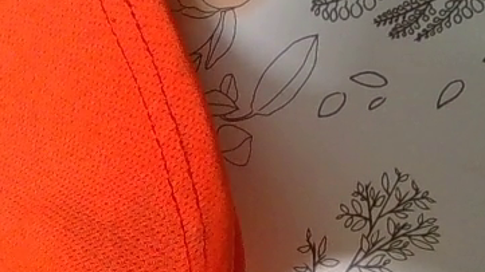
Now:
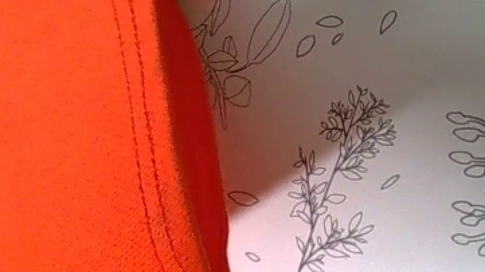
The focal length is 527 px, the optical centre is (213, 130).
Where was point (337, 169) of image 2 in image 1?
[355, 265]
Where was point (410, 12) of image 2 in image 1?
[484, 86]
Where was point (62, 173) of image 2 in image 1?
[2, 212]
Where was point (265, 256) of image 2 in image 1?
out of view
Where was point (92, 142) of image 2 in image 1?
[42, 181]
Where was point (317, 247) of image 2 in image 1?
out of view
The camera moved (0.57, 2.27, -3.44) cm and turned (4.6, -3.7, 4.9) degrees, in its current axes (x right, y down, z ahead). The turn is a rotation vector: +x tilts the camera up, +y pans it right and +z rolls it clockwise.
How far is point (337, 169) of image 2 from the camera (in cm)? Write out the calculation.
In image 1: (355, 265)
Lens distortion: small
Without the rotation = (355, 265) rotated by (-4.6, 3.7, -4.9) degrees = (410, 300)
Parallax in y = 300 - 169 = 131 px
Pixels from centre = 300 - 130 = 170 px
Depth = (focal length * move down - pixels from centre * move ahead) / parallax = (527 * 2.27 - 170 * (-3.44)) / 131 = (1196.29 - (-584.8)) / 131 = 1781.09 / 131 = 13.6 cm
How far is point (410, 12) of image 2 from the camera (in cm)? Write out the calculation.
In image 1: (484, 86)
Lens distortion: small
Without the rotation = (484, 86) rotated by (-4.6, 3.7, -4.9) degrees = (524, 102)
Parallax in x = 524 - 410 = 114 px
Pixels from centre = 524 - 213 = 311 px
Depth = (focal length * move right - pixels from centre * move ahead) / parallax = (527 * 0.57 - 311 * (-3.44)) / 114 = (300.39 - (-1069.84)) / 114 = 1370.23 / 114 = 12.0 cm
